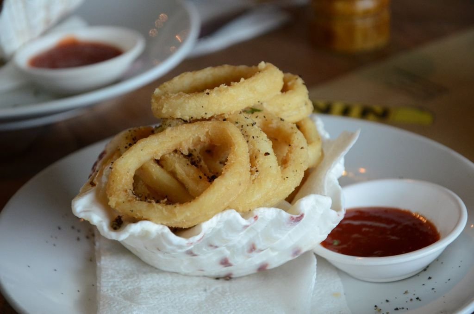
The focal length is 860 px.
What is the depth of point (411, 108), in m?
0.646
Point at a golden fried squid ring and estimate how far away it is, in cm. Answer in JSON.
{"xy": [168, 145], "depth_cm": 43.1}
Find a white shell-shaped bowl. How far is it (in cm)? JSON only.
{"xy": [233, 229], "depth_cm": 40.9}
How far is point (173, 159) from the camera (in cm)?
43.6
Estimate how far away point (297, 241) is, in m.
0.431
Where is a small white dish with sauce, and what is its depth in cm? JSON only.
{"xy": [412, 201], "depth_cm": 47.4}
